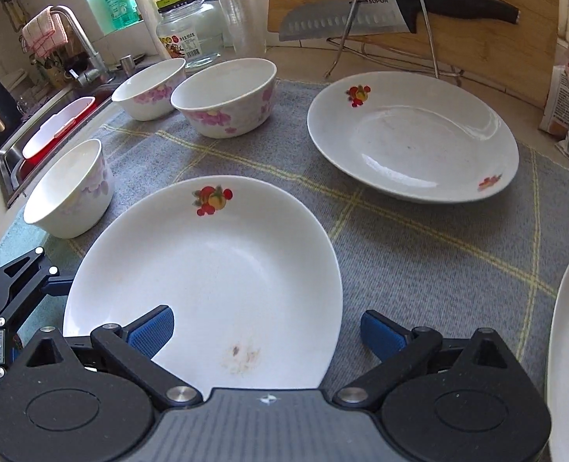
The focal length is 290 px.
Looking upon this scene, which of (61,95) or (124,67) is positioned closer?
(124,67)

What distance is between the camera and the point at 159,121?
1.101 ft

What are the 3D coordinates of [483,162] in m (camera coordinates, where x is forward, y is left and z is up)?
(0.198, -0.169, 0.059)

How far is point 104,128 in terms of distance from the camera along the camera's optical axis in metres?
0.377

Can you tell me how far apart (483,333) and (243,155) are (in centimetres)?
23.7

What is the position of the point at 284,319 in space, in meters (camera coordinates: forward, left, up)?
(0.158, 0.000, -0.049)

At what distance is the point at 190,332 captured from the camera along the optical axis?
0.165m

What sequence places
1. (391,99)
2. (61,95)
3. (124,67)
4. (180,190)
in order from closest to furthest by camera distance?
(180,190) < (391,99) < (124,67) < (61,95)

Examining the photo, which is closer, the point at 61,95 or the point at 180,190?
the point at 180,190

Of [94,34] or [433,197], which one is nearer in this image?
[433,197]

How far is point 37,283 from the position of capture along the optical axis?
6.12 inches

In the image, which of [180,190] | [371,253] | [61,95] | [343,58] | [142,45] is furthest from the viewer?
[61,95]

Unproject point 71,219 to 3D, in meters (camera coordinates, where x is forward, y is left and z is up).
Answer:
(0.208, 0.188, 0.012)

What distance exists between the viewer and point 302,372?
0.405 ft

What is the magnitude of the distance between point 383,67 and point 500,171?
0.240 metres

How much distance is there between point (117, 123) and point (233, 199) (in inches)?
12.47

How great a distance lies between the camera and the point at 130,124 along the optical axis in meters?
0.357

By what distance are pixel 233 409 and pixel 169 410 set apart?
1.4cm

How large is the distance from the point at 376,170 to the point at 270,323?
138 mm

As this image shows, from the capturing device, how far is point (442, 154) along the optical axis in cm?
21.7

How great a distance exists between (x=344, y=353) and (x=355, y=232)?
3.21 inches

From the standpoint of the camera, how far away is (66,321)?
0.151 meters

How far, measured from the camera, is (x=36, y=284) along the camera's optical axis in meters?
0.154
